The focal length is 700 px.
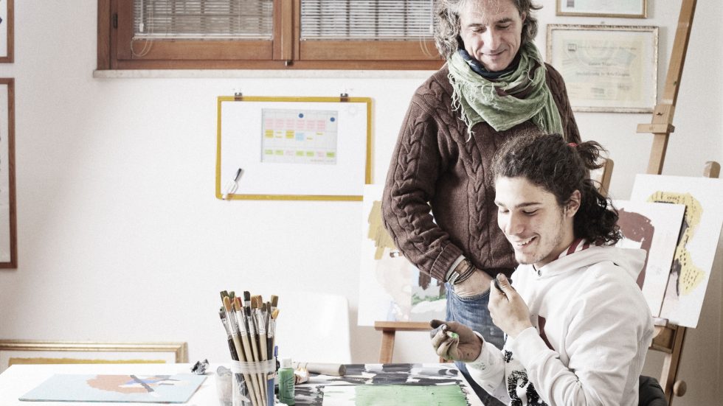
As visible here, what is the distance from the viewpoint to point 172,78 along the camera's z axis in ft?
9.55

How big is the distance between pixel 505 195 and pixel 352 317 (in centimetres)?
167

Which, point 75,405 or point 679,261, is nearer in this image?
point 75,405

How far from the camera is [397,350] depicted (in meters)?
2.92

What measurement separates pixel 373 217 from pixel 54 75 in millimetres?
1440

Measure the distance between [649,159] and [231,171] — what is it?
1.65 meters

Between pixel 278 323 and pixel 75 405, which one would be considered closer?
pixel 75 405

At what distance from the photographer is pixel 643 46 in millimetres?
2795

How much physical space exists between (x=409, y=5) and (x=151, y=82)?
1130 millimetres

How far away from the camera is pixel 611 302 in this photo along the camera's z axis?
1200mm

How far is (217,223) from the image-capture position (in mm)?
2920

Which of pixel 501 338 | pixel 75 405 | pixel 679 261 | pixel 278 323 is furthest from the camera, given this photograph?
pixel 278 323

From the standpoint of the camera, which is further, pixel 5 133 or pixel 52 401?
pixel 5 133

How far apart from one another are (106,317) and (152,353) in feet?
0.84

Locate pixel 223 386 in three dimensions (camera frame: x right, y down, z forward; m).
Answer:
(-0.27, 0.36, 1.38)

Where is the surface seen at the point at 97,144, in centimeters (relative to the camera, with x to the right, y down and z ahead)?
(-110, -24, 291)

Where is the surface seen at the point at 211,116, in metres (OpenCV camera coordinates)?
(-0.63, -0.36, 2.91)

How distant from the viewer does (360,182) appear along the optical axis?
2895 mm

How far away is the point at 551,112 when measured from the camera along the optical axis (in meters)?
1.77

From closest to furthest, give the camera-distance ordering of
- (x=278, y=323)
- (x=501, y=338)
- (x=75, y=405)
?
(x=75, y=405) → (x=501, y=338) → (x=278, y=323)

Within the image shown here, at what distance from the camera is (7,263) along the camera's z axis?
114 inches

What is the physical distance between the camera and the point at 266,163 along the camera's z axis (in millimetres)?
2906

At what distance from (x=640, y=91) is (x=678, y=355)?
108cm
